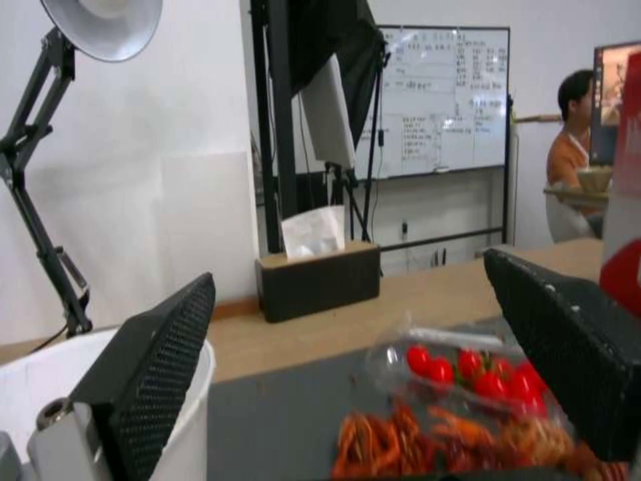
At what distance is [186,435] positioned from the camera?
21.2 centimetres

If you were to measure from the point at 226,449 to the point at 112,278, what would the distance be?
409 millimetres

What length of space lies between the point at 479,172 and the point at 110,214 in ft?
10.61

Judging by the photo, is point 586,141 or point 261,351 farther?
point 586,141

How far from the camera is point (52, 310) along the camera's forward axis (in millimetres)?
578

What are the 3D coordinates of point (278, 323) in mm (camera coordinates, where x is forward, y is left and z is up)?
(574, 73, -107)

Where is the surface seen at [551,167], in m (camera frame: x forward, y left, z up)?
(2.046, -1.471, 0.361)

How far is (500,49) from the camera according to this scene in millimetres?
2715

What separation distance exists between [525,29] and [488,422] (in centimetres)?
342.5

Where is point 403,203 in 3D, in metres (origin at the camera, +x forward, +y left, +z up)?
(2.951, -0.763, 0.270)

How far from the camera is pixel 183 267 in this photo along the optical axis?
58.6 centimetres

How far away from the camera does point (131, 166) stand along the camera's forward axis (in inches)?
22.89

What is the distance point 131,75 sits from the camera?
1.843ft

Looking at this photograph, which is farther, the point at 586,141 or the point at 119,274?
the point at 586,141

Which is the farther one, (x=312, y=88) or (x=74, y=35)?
(x=312, y=88)

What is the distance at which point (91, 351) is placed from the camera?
0.33 meters

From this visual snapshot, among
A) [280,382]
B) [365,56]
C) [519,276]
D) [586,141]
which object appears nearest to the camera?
[519,276]

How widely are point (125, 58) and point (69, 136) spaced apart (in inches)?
12.13

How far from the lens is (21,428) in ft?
0.94

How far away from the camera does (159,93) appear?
0.58 m

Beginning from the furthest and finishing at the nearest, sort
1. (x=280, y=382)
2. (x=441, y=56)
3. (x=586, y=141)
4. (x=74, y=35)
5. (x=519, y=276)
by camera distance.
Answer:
(x=441, y=56) → (x=586, y=141) → (x=280, y=382) → (x=74, y=35) → (x=519, y=276)

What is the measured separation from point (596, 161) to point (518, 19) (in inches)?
78.91

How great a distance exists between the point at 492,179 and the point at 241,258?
3.22 meters
